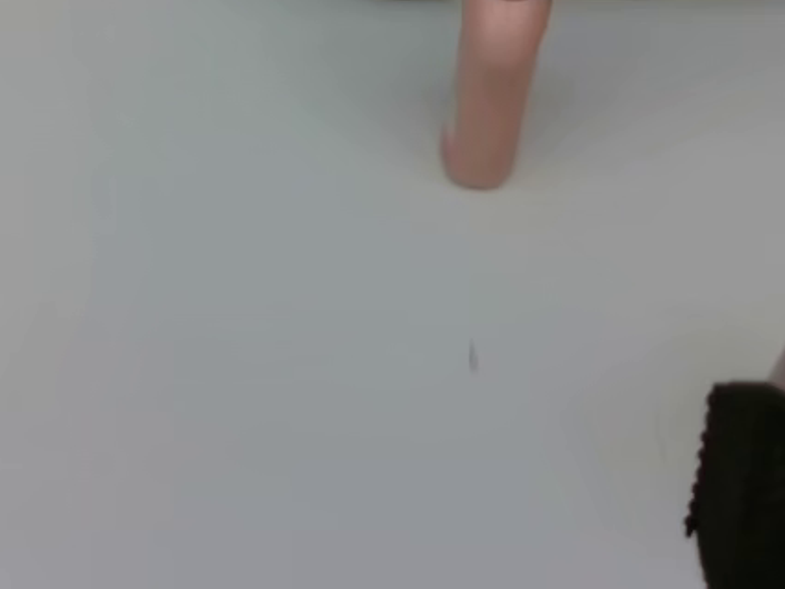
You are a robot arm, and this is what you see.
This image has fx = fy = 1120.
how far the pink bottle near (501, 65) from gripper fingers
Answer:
Roughly 302 millimeters
